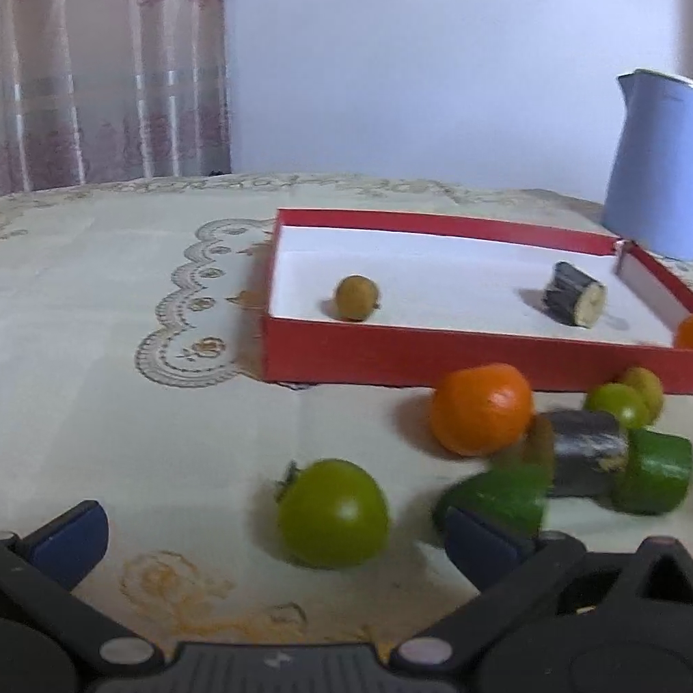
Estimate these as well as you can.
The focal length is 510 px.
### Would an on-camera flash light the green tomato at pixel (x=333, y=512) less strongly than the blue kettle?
no

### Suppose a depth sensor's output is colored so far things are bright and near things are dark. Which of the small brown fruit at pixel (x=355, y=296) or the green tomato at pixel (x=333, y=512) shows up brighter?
the small brown fruit

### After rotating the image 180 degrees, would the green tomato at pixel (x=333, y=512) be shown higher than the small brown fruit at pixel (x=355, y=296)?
yes

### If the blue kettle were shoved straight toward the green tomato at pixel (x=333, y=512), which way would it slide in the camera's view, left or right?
left

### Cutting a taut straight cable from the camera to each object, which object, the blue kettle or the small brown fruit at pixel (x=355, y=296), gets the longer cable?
the blue kettle

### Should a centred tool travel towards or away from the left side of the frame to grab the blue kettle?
away from

